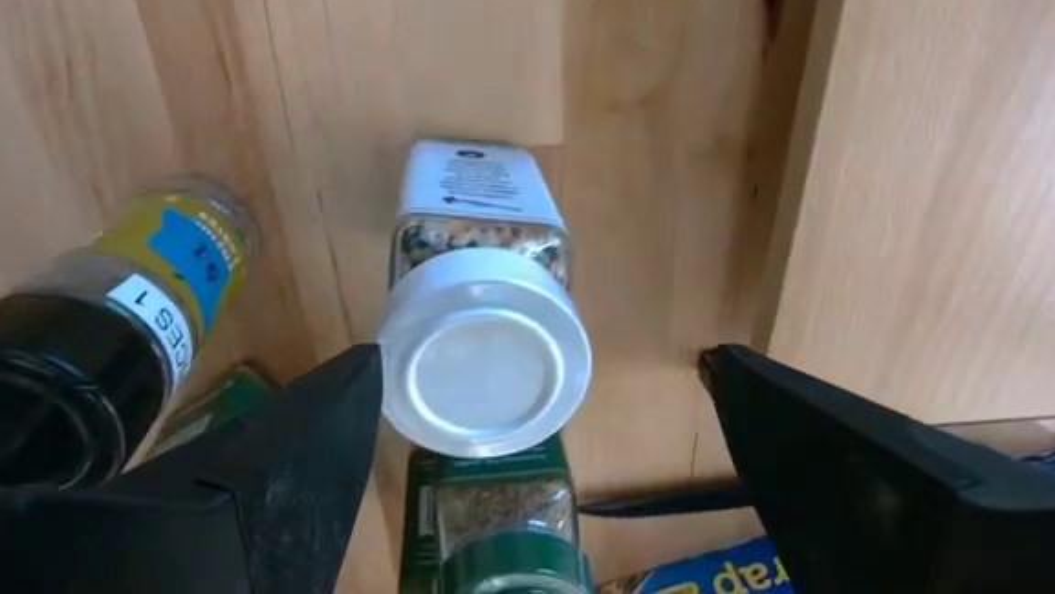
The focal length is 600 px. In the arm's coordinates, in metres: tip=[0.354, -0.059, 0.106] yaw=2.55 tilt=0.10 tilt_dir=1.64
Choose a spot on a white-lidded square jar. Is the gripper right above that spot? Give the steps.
White-lidded square jar: pixel (484, 360)
Spot straight below the gripper: (545, 345)
Error right in the image ≈ -0.011 m
Error up in the image ≈ -0.003 m
Image right, in the arm's axes = (cos(yaw), sin(yaw)) = (cos(2.55), sin(2.55)) = (-0.830, 0.558)
Image up, in the arm's axes = (-sin(yaw), cos(yaw)) = (-0.558, -0.830)
Move = error right × image right + error up × image up = -0.011 × (-0.830, 0.558) + (-0.003) × (-0.558, -0.830) = (0.011, -0.004) m
Goal = tip + move = (0.354, -0.059) + (0.011, -0.004) = (0.365, -0.063) m
Distance to move = √(0.011² + (-0.004)²) = 0.012 m
Lined up (within 0.02 m)? 0.012 < 0.02, so yes
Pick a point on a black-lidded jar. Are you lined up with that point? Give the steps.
Black-lidded jar: pixel (63, 365)
Spot straight below the gripper: (545, 345)
Error right in the image ≈ -0.099 m
Error up in the image ≈ -0.007 m
Image right, in the arm's axes = (cos(yaw), sin(yaw)) = (cos(2.55), sin(2.55)) = (-0.830, 0.558)
Image up, in the arm's axes = (-sin(yaw), cos(yaw)) = (-0.558, -0.830)
Move = error right × image right + error up × image up = -0.099 × (-0.830, 0.558) + (-0.007) × (-0.558, -0.830) = (0.086, -0.049) m
Goal = tip + move = (0.354, -0.059) + (0.086, -0.049) = (0.440, -0.108) m
Distance to move = √(0.086² + (-0.049)²) = 0.099 m
Lined up (within 0.02 m)? 0.099 ≥ 0.02, so no
